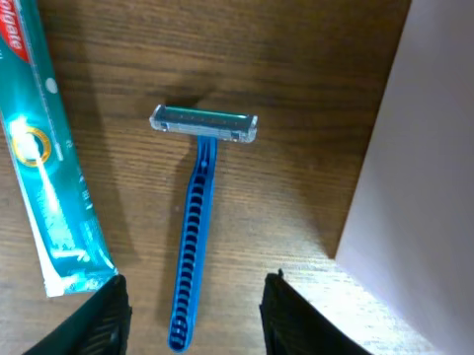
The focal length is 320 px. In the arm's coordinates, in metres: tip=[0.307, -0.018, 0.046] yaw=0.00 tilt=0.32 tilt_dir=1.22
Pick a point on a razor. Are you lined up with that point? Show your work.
Razor: pixel (197, 217)
Going straight down, the gripper lands at: (183, 234)
Offset right in the image ≈ 0.006 m
Offset up in the image ≈ 0.008 m
Image right, in the arm's axes = (cos(yaw), sin(yaw)) = (cos(0.00), sin(0.00)) = (1.000, 0.000)
Image up, in the arm's axes = (-sin(yaw), cos(yaw)) = (0.000, 1.000)
Move = offset right · image right + offset up · image up = 0.006 · (1.000, 0.000) + 0.008 · (0.000, 1.000) = (0.006, 0.008) m
New position = tip + move = (0.307, -0.018) + (0.006, 0.008) = (0.313, -0.010) m
Length of the move = √(0.006² + 0.008²) = 0.010 m
Lined up (within 0.02 m)? 0.010 < 0.02, so yes
